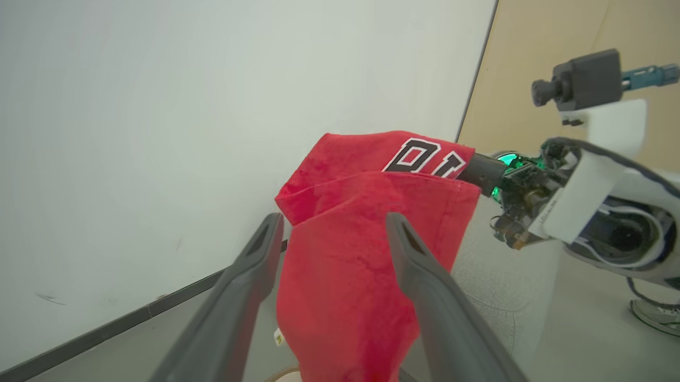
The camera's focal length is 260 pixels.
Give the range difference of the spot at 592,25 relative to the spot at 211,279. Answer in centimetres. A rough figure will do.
~46cm.
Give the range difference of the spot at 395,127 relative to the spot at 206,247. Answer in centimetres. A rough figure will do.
~52cm.
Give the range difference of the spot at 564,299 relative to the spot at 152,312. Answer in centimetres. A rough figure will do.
~20cm.
